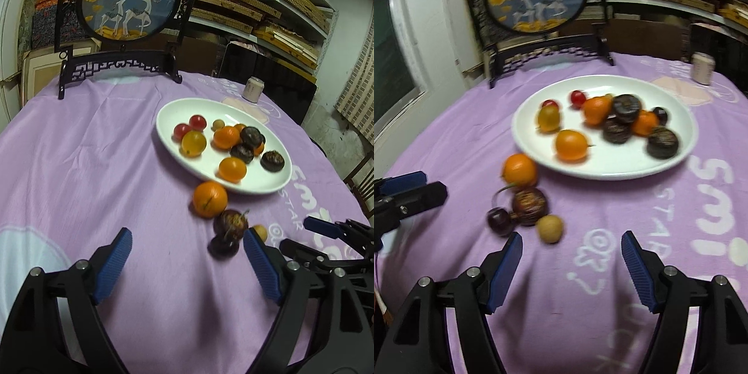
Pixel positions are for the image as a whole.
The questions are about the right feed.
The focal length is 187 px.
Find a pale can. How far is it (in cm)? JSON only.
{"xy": [702, 68], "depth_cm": 33.3}
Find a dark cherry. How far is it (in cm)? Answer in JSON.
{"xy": [500, 221], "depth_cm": 15.8}
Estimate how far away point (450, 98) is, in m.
1.079
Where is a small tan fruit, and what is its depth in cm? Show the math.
Pixel: (550, 229)
Endpoints: (545, 215), (556, 242)
Size in pixels = sqrt((556 - 545)^2 + (242 - 215)^2) = 29 px
Real size ≈ 2.5 cm
Distance from the camera = focal length * real size / size in pixels = 187 * 2.5 / 29 = 16.1 cm
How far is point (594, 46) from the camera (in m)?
0.476
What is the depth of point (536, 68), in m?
0.517
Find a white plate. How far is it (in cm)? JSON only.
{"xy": [690, 141], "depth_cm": 18.2}
